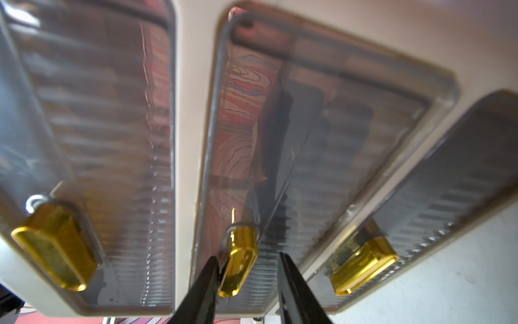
Fingertips: closer than 20 cm to the gold handle near (x=49, y=238)? (Y/N)
Y
